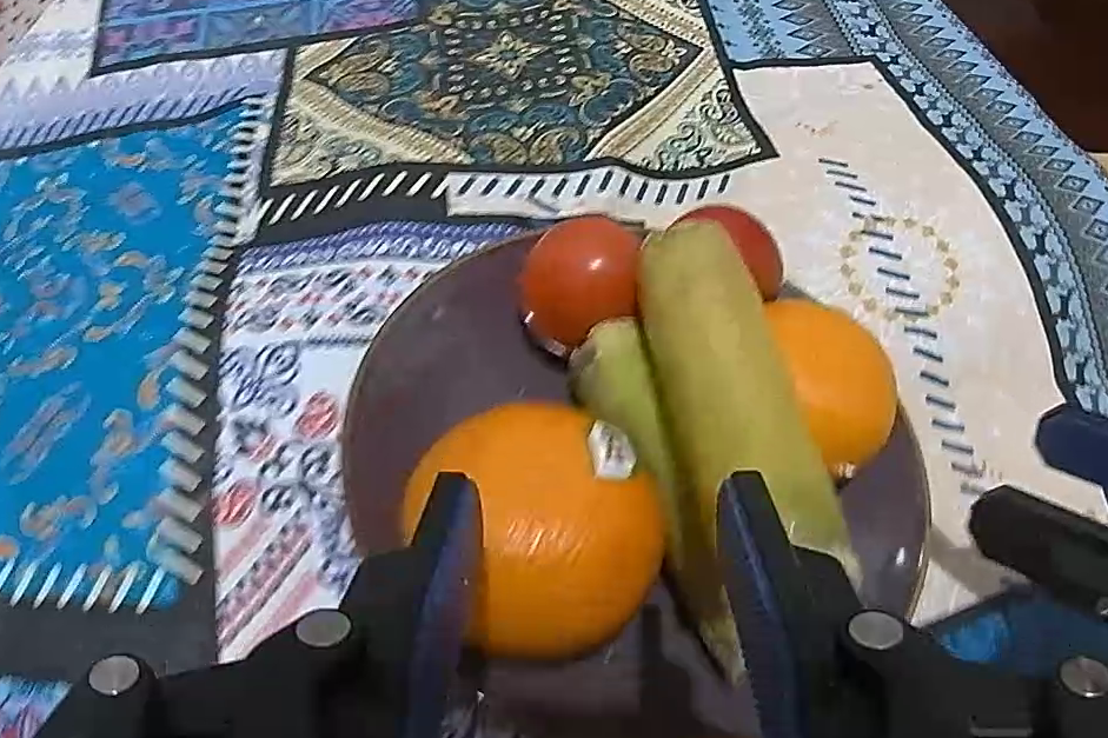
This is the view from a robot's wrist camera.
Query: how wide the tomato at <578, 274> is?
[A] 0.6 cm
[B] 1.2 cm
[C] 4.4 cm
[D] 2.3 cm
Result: C
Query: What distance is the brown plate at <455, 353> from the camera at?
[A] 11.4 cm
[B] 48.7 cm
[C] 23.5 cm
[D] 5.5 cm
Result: C
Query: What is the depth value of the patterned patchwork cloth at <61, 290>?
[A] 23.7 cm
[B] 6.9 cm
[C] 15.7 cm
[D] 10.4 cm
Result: A
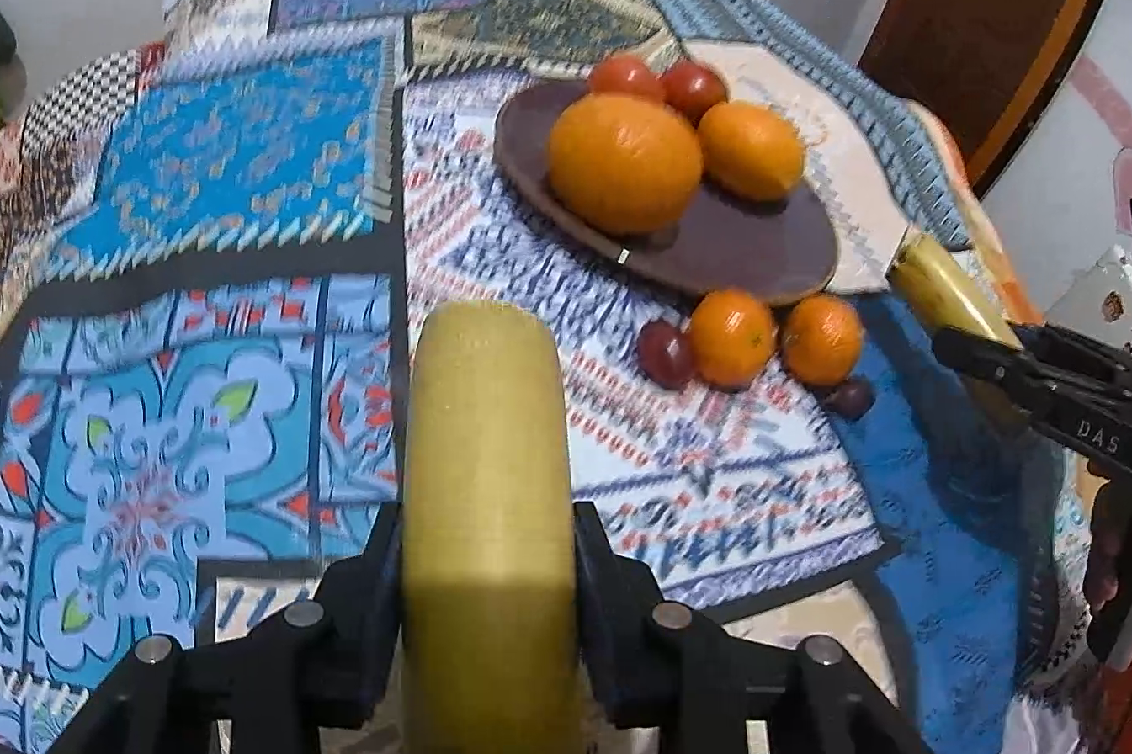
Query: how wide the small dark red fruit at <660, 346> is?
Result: 2.6 cm
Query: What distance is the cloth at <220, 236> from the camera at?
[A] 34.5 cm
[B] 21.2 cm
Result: B
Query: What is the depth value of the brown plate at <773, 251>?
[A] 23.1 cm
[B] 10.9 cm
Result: A
